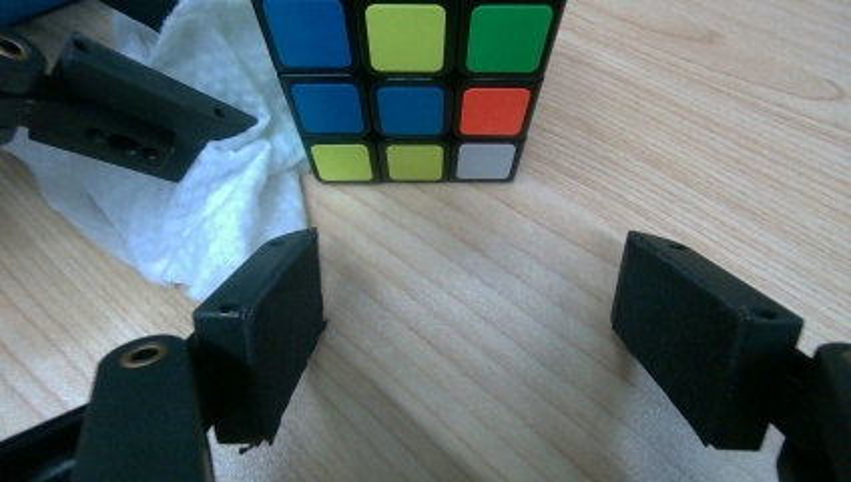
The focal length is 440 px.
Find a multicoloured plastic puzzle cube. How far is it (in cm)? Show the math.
Location: (412, 75)
Opposite edges: (286, 91), (538, 91)
Apparent span = 538 - 286 = 252 px
Physical span ≈ 5.4 cm
Distance = focal length * physical span / apparent span = 440 * 5.4 / 252 = 9.4 cm
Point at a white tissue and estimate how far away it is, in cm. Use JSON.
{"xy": [185, 229], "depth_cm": 11.2}
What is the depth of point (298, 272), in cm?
7.5
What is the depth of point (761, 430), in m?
0.060
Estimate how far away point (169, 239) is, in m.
0.112
